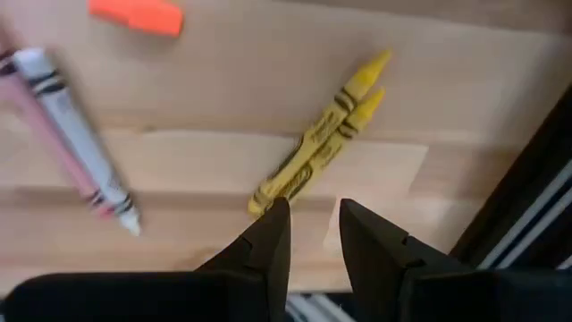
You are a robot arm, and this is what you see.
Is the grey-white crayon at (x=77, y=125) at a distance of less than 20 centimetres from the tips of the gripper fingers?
yes

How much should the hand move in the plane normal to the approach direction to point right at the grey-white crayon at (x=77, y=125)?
left 9.1 centimetres, up 3.0 centimetres

